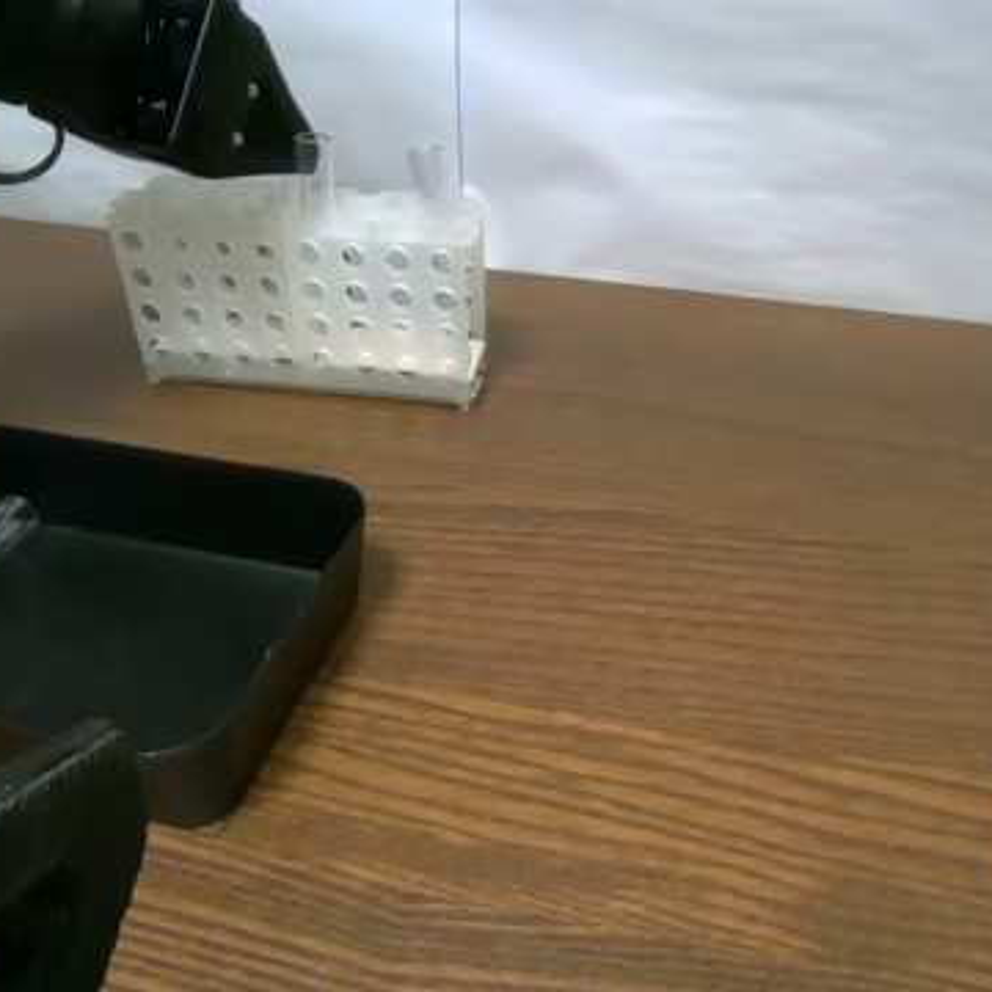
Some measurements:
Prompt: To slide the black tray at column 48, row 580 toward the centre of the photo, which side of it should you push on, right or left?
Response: left

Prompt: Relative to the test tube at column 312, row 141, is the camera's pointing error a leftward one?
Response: no

